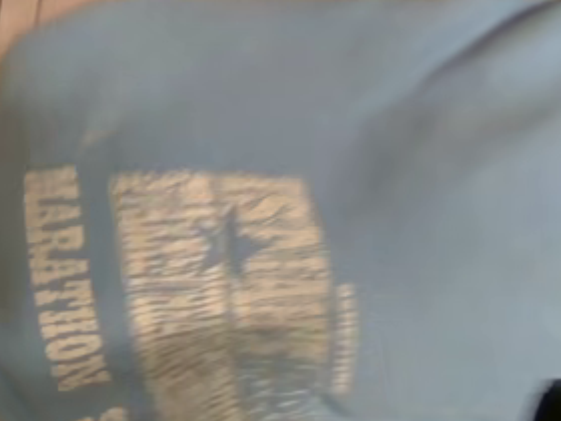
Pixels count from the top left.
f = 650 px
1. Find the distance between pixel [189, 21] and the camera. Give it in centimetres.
17.0 cm
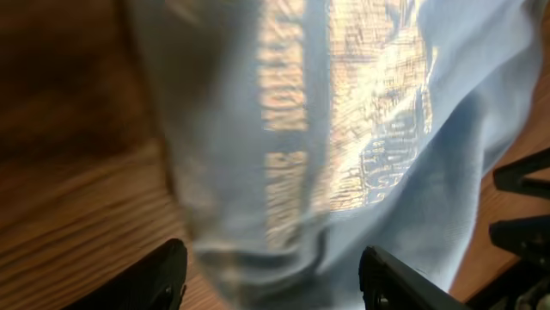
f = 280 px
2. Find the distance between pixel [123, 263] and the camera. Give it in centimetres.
13.1 cm
